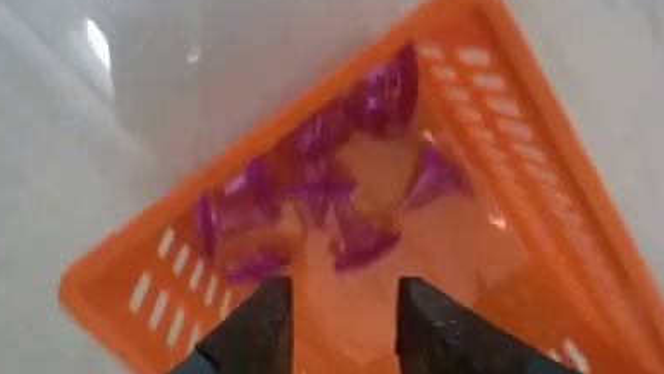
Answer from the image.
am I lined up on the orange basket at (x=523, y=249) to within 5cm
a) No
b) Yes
a

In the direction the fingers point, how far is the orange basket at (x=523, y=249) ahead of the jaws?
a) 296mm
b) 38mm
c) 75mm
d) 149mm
c

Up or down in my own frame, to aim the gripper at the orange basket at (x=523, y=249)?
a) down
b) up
a

